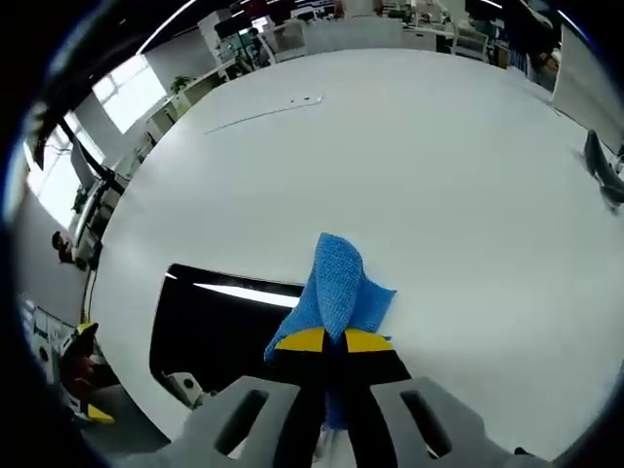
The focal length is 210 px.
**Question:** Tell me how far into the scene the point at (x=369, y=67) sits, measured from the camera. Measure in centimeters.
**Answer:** 42.4

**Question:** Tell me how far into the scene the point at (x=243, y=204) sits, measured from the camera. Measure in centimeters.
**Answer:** 23.5

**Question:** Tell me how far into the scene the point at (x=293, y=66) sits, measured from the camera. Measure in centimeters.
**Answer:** 58.1

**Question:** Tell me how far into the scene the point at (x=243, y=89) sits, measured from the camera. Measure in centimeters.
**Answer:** 56.3

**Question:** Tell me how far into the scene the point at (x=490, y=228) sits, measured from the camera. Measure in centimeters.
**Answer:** 15.1

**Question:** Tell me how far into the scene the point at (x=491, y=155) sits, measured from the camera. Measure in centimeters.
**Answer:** 19.2

